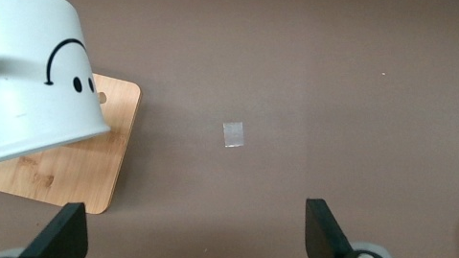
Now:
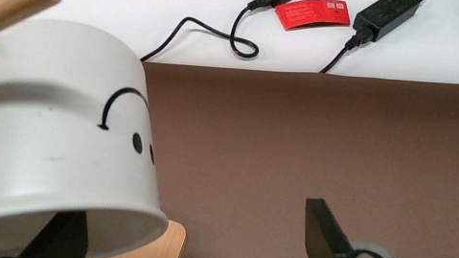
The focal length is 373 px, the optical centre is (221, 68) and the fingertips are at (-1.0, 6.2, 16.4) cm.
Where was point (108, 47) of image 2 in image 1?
[39, 8]
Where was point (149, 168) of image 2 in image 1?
[89, 98]
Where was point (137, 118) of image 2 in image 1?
[75, 64]
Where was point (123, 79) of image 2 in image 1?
[57, 35]
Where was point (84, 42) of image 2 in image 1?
[19, 12]
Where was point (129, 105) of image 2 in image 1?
[66, 56]
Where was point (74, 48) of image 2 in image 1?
[11, 20]
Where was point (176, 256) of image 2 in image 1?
[134, 108]
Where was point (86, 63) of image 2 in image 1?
[24, 32]
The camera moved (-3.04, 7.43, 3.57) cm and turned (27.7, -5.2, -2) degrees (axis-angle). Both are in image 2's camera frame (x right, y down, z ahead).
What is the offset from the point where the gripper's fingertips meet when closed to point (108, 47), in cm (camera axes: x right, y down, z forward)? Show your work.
In image 1: (39, 8)
Lens distortion: small
Without the rotation = (39, 8) rotated by (-27.7, 5.2, 2) degrees = (73, 186)
Shift in y = 186 - 47 = 139 px
Pixels from centre = 186 - 68 = 118 px
Depth = (focal length * move down - pixels from centre * move ahead) / shift = (373 * 7.43 - 118 * 3.57) / 139 = (2771.39 - 421.26) / 139 = 2350.13 / 139 = 16.9 cm
Right of the camera = (x - centre x) * depth / focal length = (108 - 221) * 16.9 / 373 = -5.1 cm
Down from the camera = (y - centre y) * depth / focal length = (47 - 68) * 16.9 / 373 = -1.0 cm
From the fingertips = (right, down, depth) - fingertips = (-5.1, -1.0, 16.9) - (-1.0, 6.2, 16.4) = (-4.1, -7.2, 0.5) cm
Between the fingers? no
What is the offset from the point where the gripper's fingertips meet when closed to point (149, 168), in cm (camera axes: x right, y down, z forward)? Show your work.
In image 1: (89, 98)
Lens distortion: small
Without the rotation = (89, 98) rotated by (-27.7, 5.2, 2) degrees = (103, 294)
Shift in y = 294 - 168 = 126 px
Pixels from centre = 294 - 68 = 226 px
Depth = (focal length * move down - pixels from centre * move ahead) / shift = (373 * 7.43 - 226 * 3.57) / 126 = (2771.39 - 806.82) / 126 = 1964.57 / 126 = 15.6 cm
Right of the camera = (x - centre x) * depth / focal length = (149 - 221) * 15.6 / 373 = -3.0 cm
Down from the camera = (y - centre y) * depth / focal length = (168 - 68) * 15.6 / 373 = 4.2 cm
From the fingertips = (right, down, depth) - fingertips = (-3.0, 4.2, 15.6) - (-1.0, 6.2, 16.4) = (-2.0, -2.0, -0.8) cm
Between the fingers? no
